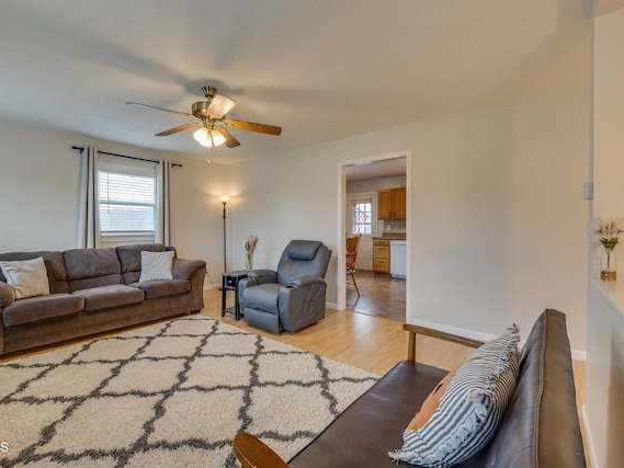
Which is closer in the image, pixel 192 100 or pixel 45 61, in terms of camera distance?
pixel 45 61

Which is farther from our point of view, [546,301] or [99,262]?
[99,262]

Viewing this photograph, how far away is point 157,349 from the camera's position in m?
2.77

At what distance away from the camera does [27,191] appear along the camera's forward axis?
3507mm

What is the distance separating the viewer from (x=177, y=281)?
376 cm

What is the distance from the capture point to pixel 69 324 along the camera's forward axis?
2.88 metres

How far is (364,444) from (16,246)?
173 inches

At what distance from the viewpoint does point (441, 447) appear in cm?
86

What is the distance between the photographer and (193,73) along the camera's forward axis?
2322 mm

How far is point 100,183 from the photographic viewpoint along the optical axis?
13.5 feet

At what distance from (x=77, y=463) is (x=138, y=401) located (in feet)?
1.65

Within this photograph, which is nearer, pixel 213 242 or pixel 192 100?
pixel 192 100

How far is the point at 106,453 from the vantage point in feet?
4.93

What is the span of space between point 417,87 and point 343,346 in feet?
8.05

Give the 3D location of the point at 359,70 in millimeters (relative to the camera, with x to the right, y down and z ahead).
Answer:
(359, -1263, 2343)

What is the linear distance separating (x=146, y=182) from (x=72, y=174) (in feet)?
3.10

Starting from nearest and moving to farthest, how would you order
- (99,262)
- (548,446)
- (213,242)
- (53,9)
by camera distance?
(548,446) → (53,9) → (99,262) → (213,242)

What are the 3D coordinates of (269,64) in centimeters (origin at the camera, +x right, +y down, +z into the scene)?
(-32, -126, 222)

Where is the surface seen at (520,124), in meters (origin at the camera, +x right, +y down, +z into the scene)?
(1.94, -1.02, 2.89)

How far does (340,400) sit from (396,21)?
2.38m

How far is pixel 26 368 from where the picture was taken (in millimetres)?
2341

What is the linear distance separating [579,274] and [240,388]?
9.70 ft

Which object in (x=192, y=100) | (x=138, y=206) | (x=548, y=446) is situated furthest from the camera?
(x=138, y=206)
